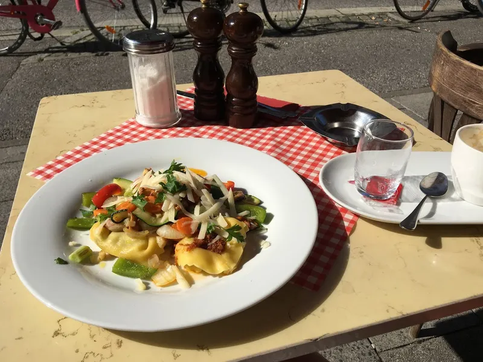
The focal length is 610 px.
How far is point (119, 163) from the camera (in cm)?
71.7
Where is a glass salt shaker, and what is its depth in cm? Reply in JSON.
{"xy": [152, 77], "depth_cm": 78.6}
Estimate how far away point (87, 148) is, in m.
0.767
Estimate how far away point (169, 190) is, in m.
0.630
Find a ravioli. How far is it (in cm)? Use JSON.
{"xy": [125, 244], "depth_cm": 59.9}
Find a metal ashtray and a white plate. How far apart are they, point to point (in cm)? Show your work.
Metal ashtray: at (339, 121), depth ≈ 80.6 cm
White plate: at (166, 302), depth ≈ 55.0 cm
Difference across the image ≈ 27.3 cm
Depth difference = 80.6 - 55.0 = 25.6 cm
Total distance = sqrt(difference across the image^2 + depth difference^2) = sqrt(27.3^2 + 25.6^2) = 37.4 cm
